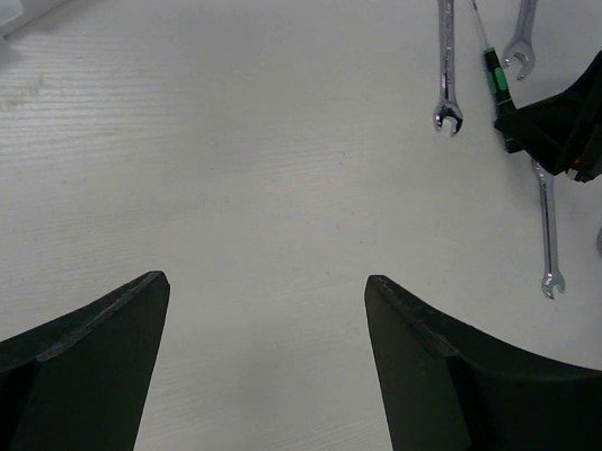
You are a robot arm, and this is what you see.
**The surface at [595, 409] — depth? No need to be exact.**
I'd say 2 in.

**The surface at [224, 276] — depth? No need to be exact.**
I'd say 13 in.

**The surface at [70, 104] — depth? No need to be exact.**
I'd say 11 in.

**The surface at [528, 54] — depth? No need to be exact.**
I'd say 17 in.

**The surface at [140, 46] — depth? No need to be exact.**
I'd say 12 in.

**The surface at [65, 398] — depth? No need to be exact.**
I'd say 3 in.

